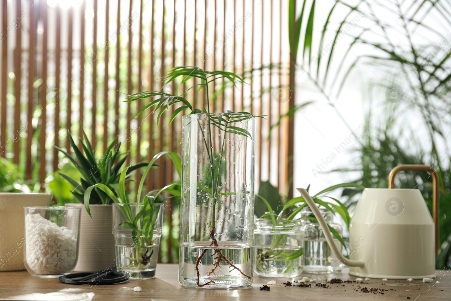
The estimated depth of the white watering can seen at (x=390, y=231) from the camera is 93.7 cm.
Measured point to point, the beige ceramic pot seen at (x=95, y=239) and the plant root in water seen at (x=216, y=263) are 25.0 cm apart.
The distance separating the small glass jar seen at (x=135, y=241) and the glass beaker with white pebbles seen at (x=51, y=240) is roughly 13.2 cm.
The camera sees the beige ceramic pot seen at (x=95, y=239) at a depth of 98.4 cm.
